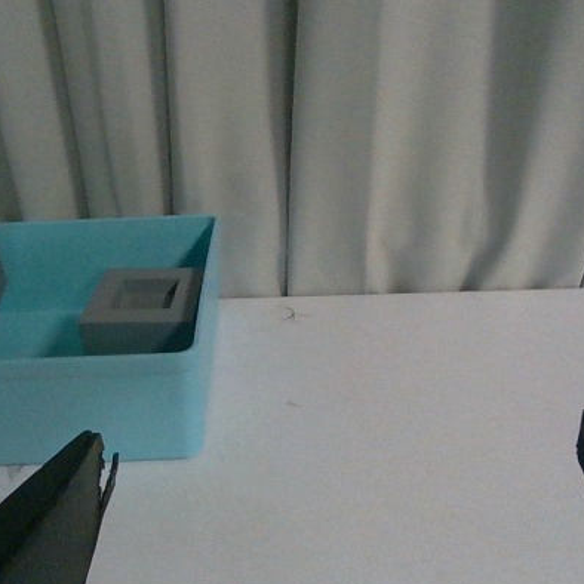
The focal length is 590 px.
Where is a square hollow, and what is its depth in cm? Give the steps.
Position in the image: (143, 310)
Edges: (83, 313), (195, 310)
Span in the image = sqrt((195 - 83)^2 + (313 - 310)^2) = 112 px
True span: about 8.9 cm
Distance = focal length * true span / span in the image = 590 * 8.9 / 112 = 46.9 cm
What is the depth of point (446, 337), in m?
0.58
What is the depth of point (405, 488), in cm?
41.8
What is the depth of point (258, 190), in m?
0.59
